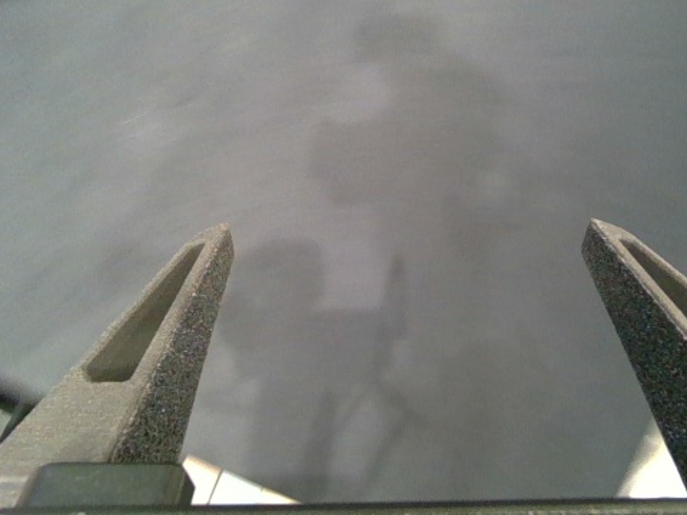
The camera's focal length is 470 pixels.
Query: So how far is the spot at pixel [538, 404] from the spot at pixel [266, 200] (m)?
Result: 0.263 meters
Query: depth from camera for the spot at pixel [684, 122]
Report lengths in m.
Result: 0.362 meters
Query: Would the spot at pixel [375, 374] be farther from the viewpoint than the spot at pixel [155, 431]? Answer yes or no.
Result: Yes
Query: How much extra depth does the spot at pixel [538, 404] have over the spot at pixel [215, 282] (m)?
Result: 0.246 meters
